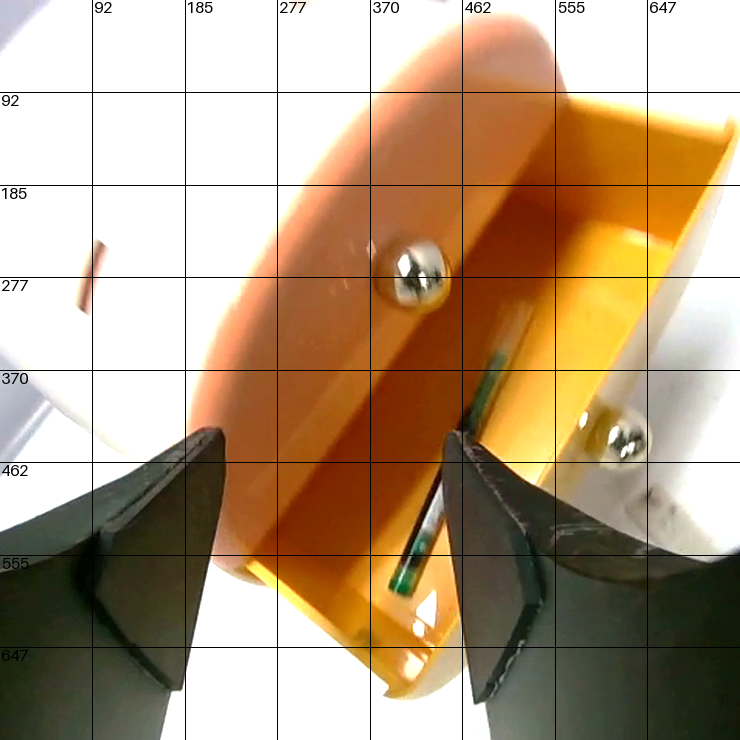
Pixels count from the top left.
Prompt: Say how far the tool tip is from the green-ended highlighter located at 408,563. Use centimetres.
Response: 12.6

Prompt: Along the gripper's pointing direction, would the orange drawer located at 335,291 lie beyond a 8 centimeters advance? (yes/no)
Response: No.

